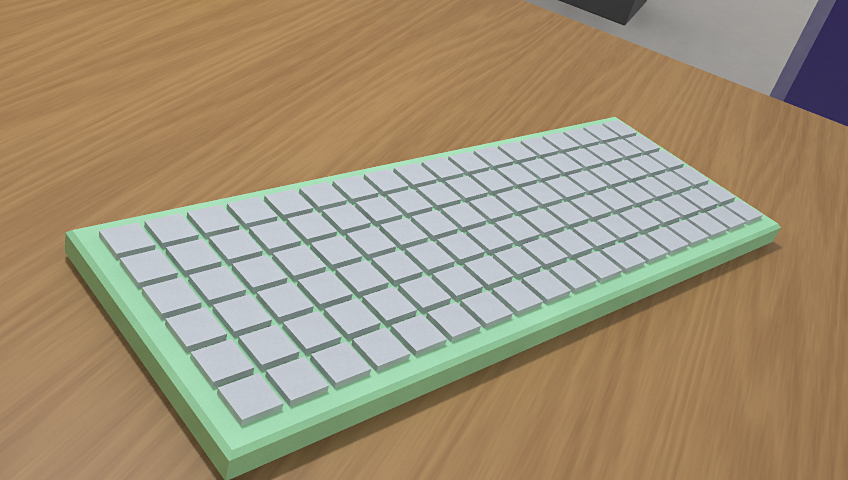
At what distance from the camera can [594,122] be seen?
1.822 ft

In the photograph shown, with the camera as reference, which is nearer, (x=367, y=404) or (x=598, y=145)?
(x=367, y=404)

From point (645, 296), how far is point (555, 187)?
7.8 centimetres

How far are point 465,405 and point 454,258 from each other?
7.7cm

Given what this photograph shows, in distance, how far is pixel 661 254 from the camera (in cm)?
43.7

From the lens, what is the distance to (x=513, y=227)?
1.389 feet

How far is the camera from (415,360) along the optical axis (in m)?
0.334

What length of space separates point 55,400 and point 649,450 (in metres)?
0.221

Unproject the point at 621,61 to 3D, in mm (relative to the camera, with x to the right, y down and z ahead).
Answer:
(158, -143, 700)

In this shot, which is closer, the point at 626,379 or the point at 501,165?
the point at 626,379

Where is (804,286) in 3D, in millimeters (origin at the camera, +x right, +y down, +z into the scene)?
(208, 25, 479)

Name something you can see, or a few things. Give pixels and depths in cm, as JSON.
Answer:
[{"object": "keyboard", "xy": [398, 277], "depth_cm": 36.9}]

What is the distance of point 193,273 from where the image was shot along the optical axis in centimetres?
34.3

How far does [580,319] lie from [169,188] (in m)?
0.200

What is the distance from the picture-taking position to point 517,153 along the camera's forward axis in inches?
19.21

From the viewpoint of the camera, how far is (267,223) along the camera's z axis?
0.378 metres

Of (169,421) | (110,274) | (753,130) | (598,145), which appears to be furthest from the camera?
(753,130)

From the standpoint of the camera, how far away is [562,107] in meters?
0.598
